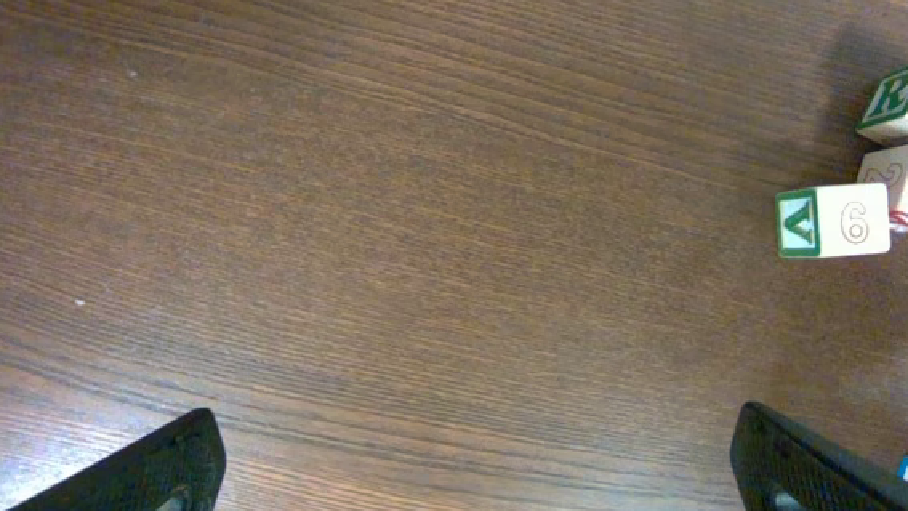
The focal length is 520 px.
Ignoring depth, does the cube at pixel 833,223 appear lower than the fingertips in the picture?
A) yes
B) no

B

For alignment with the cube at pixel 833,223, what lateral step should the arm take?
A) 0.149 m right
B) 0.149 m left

A

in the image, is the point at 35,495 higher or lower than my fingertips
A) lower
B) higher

A

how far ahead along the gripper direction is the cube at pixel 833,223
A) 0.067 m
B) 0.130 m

B

